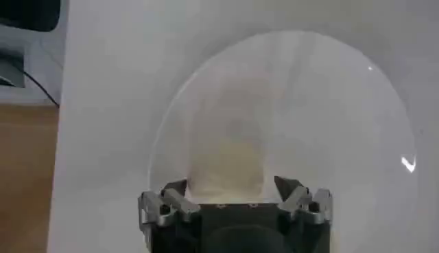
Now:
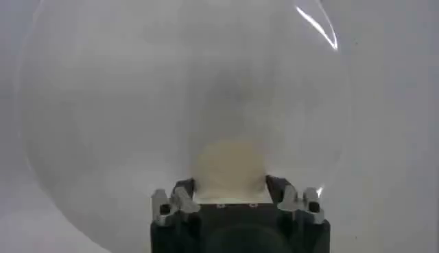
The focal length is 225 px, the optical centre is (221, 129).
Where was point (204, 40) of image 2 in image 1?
[298, 121]
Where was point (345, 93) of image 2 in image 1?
[412, 181]
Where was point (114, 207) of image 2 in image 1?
out of view
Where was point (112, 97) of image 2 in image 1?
[217, 161]
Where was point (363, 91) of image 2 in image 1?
[424, 176]
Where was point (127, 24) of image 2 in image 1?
[240, 102]
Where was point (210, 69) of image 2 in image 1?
[299, 145]
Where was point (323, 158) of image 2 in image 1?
[381, 233]
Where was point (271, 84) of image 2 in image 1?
[347, 163]
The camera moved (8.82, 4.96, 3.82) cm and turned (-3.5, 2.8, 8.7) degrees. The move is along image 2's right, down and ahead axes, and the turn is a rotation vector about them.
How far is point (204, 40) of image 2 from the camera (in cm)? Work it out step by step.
In image 1: (298, 121)
Lens distortion: small
With the camera's turn undone = (298, 121) rotated by (3.5, -2.8, -8.7) degrees = (283, 97)
Shift in x = 283 - 204 = 79 px
Pixels from centre = 283 - 221 = 62 px
Depth = (focal length × move right - pixels from centre × move ahead) / shift = (225 × 8.82 - 62 × 3.82) / 79 = (1984.5 - 236.84) / 79 = 1747.66 / 79 = 22.1 cm
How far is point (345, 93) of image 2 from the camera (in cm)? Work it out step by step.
In image 1: (412, 181)
Lens distortion: small
With the camera's turn undone = (412, 181) rotated by (3.5, -2.8, -8.7) degrees = (397, 138)
Shift in x = 397 - 345 = 52 px
Pixels from centre = 397 - 221 = 176 px
Depth = (focal length × move right - pixels from centre × move ahead) / shift = (225 × 8.82 - 176 × 3.82) / 52 = (1984.5 - 672.32) / 52 = 1312.18 / 52 = 25.2 cm
